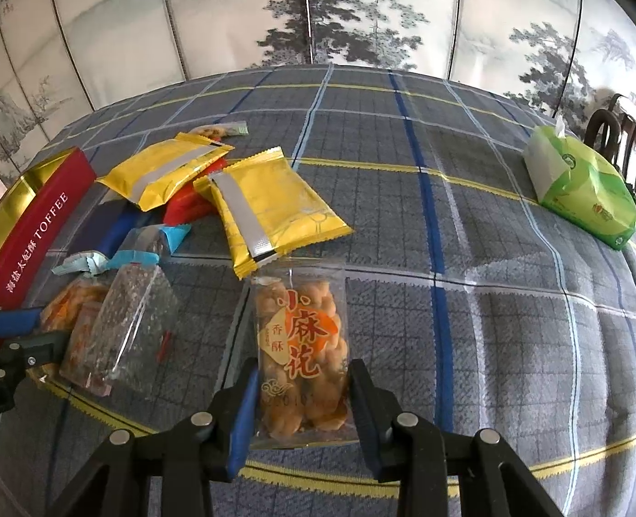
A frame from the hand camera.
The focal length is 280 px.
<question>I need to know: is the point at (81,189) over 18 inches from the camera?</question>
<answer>No.</answer>
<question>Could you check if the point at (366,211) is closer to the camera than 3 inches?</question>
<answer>No.</answer>
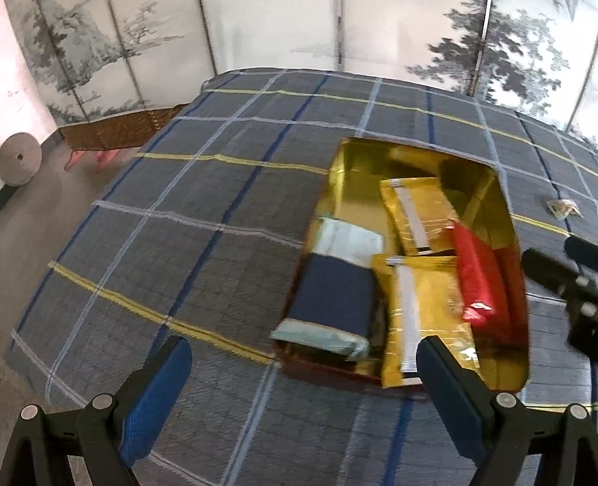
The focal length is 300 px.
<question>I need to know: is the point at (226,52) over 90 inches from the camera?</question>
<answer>No.</answer>
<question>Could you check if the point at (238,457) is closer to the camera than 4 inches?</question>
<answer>No.</answer>
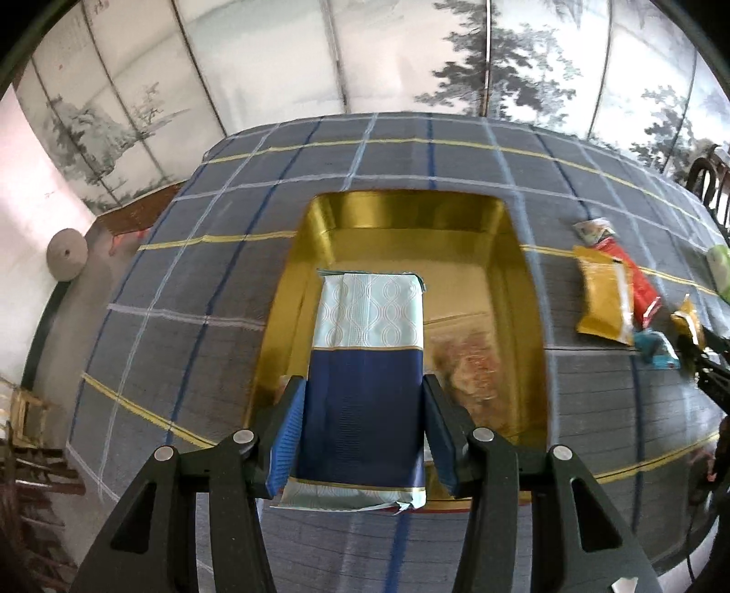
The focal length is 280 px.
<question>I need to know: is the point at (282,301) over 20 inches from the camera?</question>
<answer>No.</answer>
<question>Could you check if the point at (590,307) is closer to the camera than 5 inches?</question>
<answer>No.</answer>
